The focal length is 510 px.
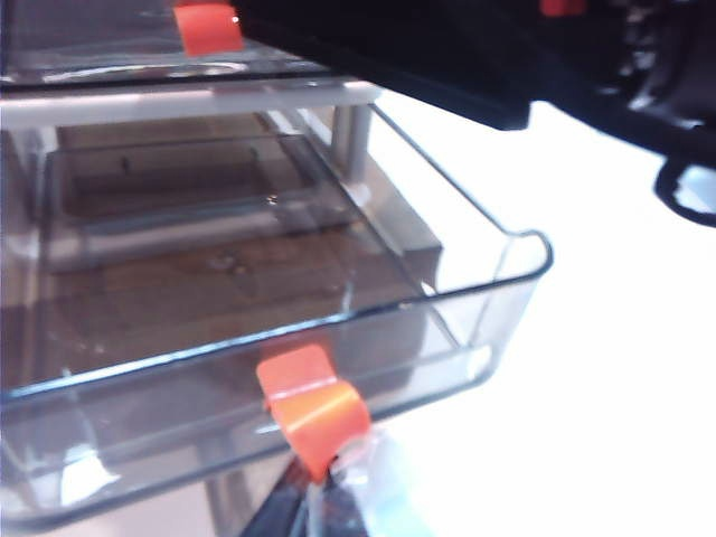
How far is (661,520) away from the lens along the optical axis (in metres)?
0.22

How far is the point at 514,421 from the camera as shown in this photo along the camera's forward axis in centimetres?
25.4

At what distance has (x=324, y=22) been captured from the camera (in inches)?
5.40

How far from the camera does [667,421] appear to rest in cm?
26.6

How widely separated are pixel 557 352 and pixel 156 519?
0.733ft

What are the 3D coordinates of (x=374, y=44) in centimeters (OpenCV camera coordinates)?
(0.2, -5.9, 13.2)

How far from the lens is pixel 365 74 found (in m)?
0.13

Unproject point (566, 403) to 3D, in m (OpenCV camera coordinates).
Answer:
(0.104, 0.070, 0.268)

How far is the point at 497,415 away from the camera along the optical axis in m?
0.26

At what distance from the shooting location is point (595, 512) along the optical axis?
219 mm

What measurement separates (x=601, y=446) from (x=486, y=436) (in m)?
0.06

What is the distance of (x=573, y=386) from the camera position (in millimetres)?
278

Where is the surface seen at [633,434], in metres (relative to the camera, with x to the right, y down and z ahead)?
(0.134, 0.083, 0.256)

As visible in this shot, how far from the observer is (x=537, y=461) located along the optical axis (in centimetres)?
23.7

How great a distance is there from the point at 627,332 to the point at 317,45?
27.4 cm

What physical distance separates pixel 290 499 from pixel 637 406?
0.810 ft

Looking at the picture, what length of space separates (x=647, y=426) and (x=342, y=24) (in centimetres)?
24.4

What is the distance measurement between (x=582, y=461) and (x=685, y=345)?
13.2 cm
